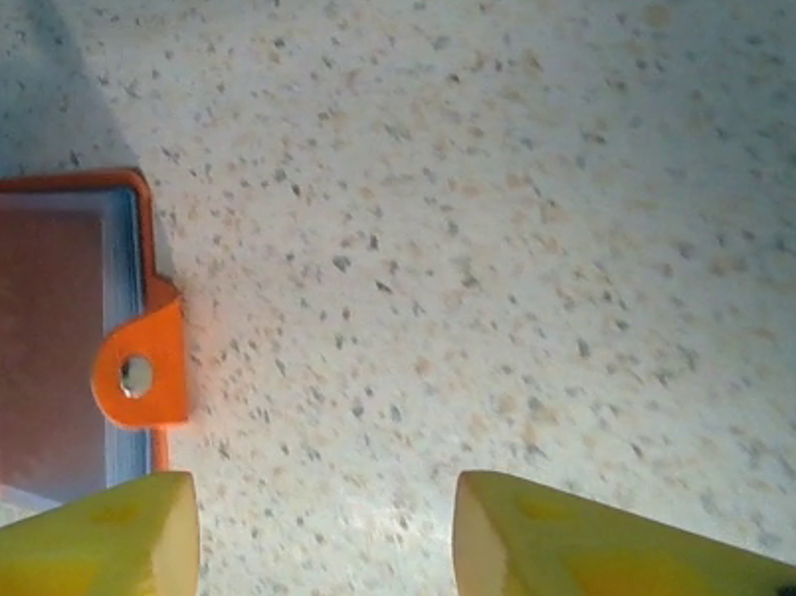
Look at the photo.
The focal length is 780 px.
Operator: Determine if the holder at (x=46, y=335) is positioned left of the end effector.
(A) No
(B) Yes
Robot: B
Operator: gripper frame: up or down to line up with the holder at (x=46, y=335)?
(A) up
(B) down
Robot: B
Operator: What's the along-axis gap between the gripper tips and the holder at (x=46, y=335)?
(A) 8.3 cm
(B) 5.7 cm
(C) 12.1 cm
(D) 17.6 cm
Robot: C
